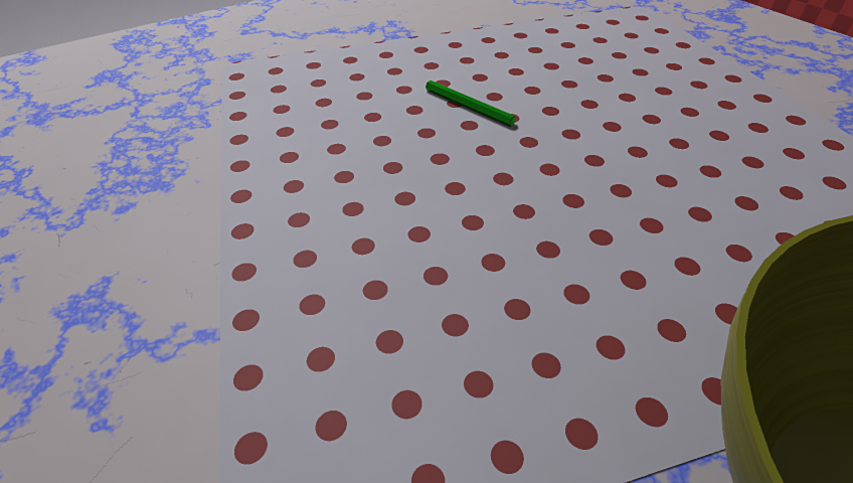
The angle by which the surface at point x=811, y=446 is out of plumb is 90 deg.
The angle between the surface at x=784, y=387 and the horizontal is 54 deg.
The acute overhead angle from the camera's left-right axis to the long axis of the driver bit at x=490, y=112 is 42 deg.
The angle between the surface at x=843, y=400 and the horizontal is 50 deg.
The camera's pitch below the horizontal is 46 deg.
